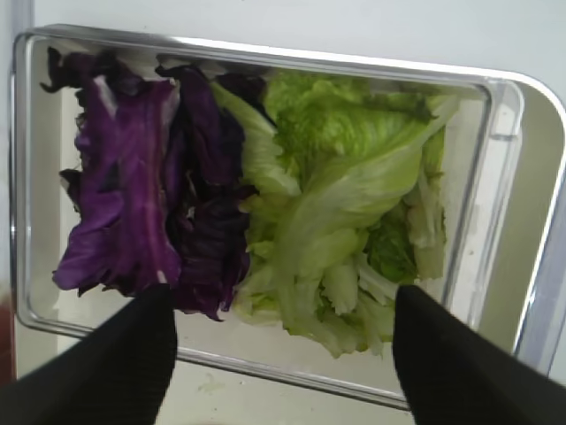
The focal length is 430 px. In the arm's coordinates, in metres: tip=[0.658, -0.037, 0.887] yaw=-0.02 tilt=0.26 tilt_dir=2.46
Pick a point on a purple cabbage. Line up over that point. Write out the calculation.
Purple cabbage: at (142, 189)
Going straight down, the gripper lands at: (315, 247)
Gap right in the picture ≈ -0.079 m
Gap up in the picture ≈ 0.020 m
Picture right, in the arm's axes = (cos(yaw), sin(yaw)) = (cos(-0.02), sin(-0.02)) = (1.000, -0.020)
Picture up, in the arm's axes = (-sin(yaw), cos(yaw)) = (0.020, 1.000)
Move = gap right × picture right + gap up × picture up = -0.079 × (1.000, -0.020) + 0.020 × (0.020, 1.000) = (-0.079, 0.022) m
Goal = tip + move = (0.658, -0.037) + (-0.079, 0.022) = (0.579, -0.015) m
Length of the move = √((-0.079)² + 0.022²) = 0.082 m
Lined up already (within 0.02 m)? 0.082 ≥ 0.02, so no
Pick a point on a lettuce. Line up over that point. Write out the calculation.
Lettuce: at (340, 208)
Going straight down, the gripper lands at: (315, 247)
Gap right in the picture ≈ 0.011 m
Gap up in the picture ≈ 0.018 m
Picture right, in the arm's axes = (cos(yaw), sin(yaw)) = (cos(-0.02), sin(-0.02)) = (1.000, -0.020)
Picture up, in the arm's axes = (-sin(yaw), cos(yaw)) = (0.020, 1.000)
Move = gap right × picture right + gap up × picture up = 0.011 × (1.000, -0.020) + 0.018 × (0.020, 1.000) = (0.011, 0.018) m
Goal = tip + move = (0.658, -0.037) + (0.011, 0.018) = (0.669, -0.019) m
Length of the move = √(0.011² + 0.018²) = 0.021 m
Lined up already (within 0.02 m)? 0.021 ≥ 0.02, so no
